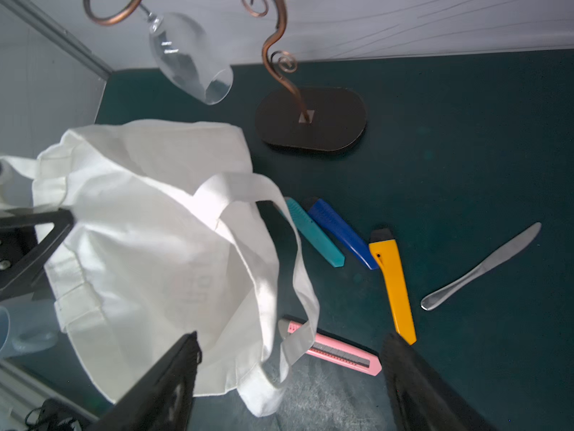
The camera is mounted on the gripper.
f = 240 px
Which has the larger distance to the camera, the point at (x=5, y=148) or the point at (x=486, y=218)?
the point at (x=5, y=148)

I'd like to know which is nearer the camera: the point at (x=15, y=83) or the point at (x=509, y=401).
the point at (x=509, y=401)

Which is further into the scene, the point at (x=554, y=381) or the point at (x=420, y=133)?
the point at (x=420, y=133)

